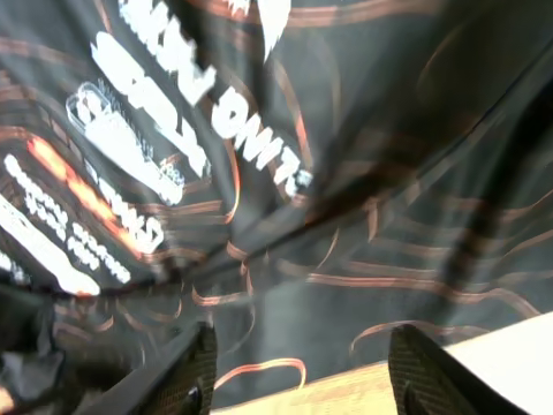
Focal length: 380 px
Looking at this photo, what's the depth of pixel (112, 250)? Round it.
Answer:
23 centimeters.
What's the z-distance of pixel (211, 73) from the camera? Round it.
Answer:
15 centimeters.
If you stretched a string from pixel (474, 138) straight to pixel (532, 168), how long would it be? Round it.
Answer:
2 centimeters.
Tell me the distance from the viewpoint to pixel (474, 138). Round it.
Answer:
12 centimeters.
Could you estimate how far pixel (160, 236) is from the camera? Round it.
Answer:
21 centimeters.
